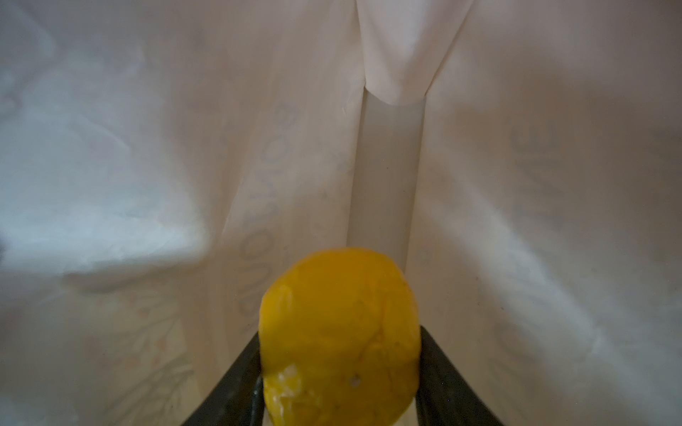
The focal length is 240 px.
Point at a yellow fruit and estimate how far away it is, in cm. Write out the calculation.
Pixel: (339, 318)
Edge pixels: (259, 337), (420, 337)
Size in pixels = 420 − 259 = 161 px
Actual size ≈ 5.5 cm
Distance from the camera = focal length × actual size / size in pixels = 240 × 5.5 / 161 = 8.2 cm
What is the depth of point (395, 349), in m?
0.077
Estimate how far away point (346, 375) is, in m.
0.074
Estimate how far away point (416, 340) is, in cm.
8.1
